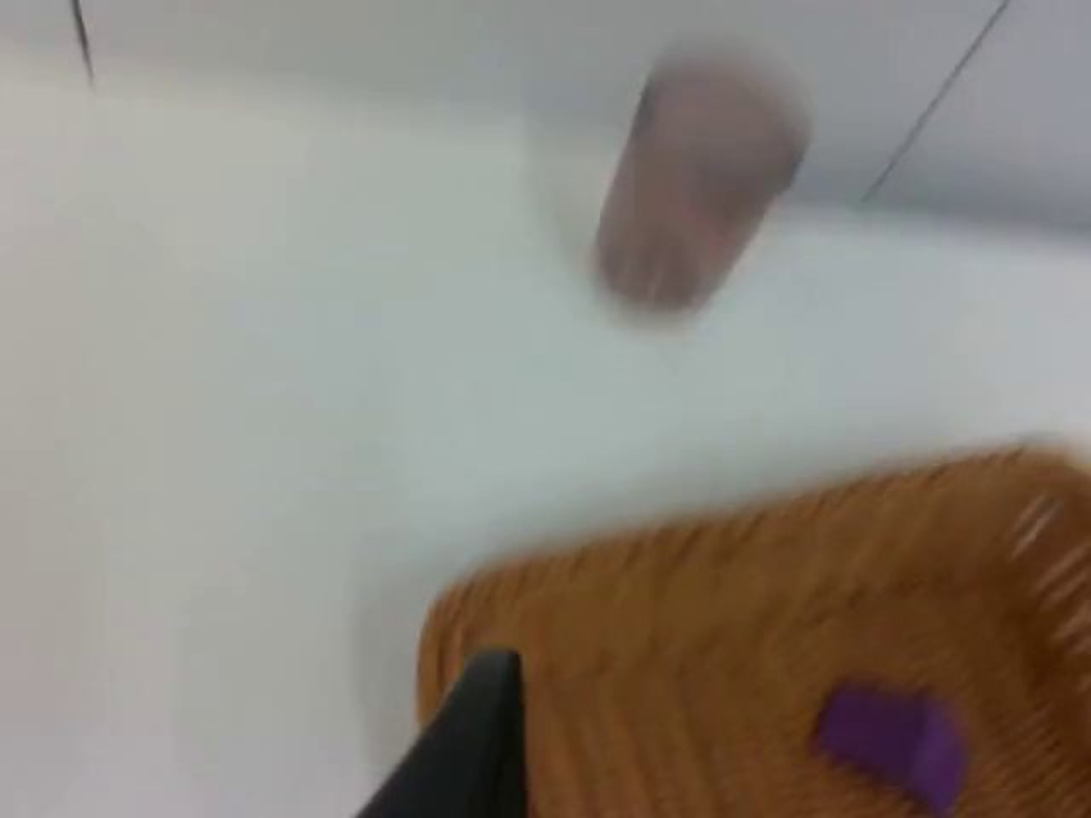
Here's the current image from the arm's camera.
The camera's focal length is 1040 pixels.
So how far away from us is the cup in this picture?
Its depth is about 43.6 cm.
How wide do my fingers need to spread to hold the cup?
It's about 6.9 cm across.
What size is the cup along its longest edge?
Around 11.8 cm, longest side.
